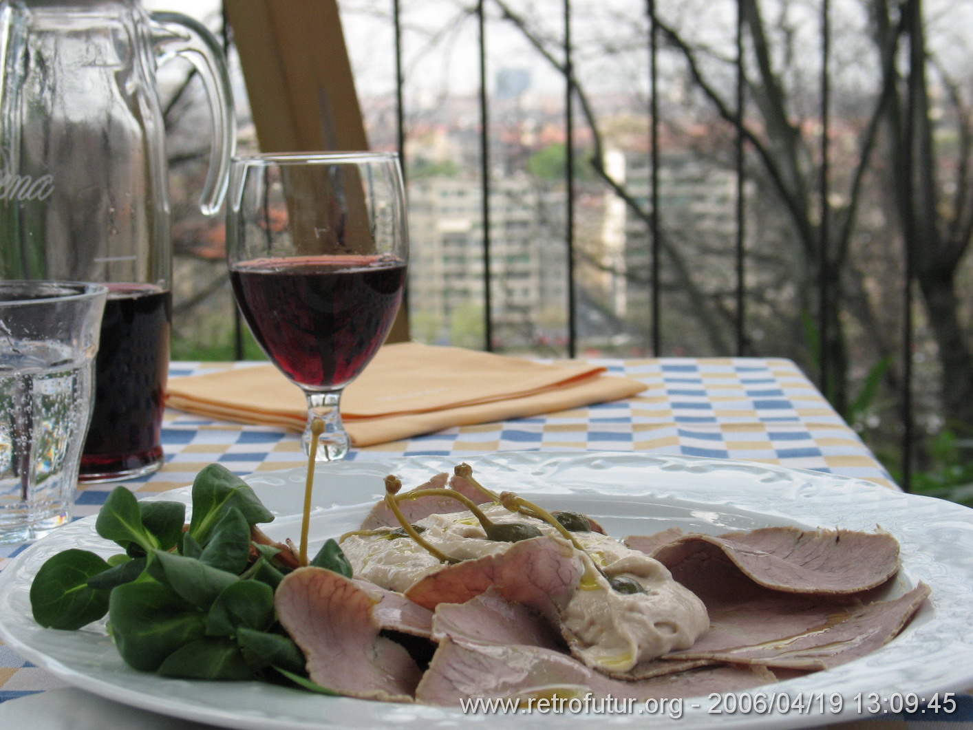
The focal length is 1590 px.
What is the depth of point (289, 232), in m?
0.658
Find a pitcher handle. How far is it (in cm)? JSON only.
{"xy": [216, 88], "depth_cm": 71.6}
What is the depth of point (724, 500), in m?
0.594
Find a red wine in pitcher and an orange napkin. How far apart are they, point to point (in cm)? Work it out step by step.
Red wine in pitcher: pixel (129, 384), depth ≈ 66.0 cm
Orange napkin: pixel (408, 393), depth ≈ 79.6 cm
Difference across the image ≈ 10.9 cm
Depth difference = 79.6 - 66.0 = 13.6 cm
Straight-line distance = √(difference across the image² + depth difference²) = √(10.9² + 13.6²) = 17.4 cm
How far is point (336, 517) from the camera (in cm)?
58.0
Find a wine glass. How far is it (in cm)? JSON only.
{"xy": [317, 269], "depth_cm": 66.0}
